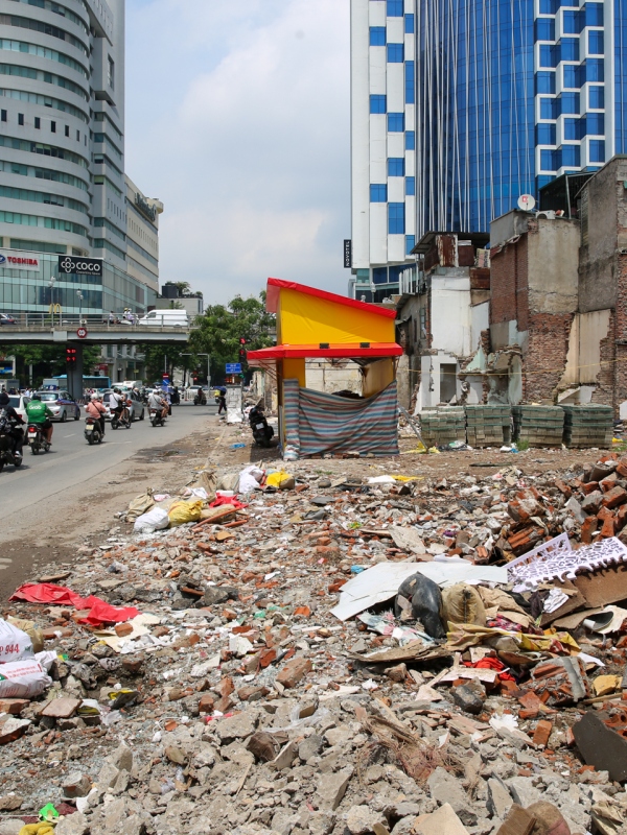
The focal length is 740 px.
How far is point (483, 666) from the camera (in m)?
4.688
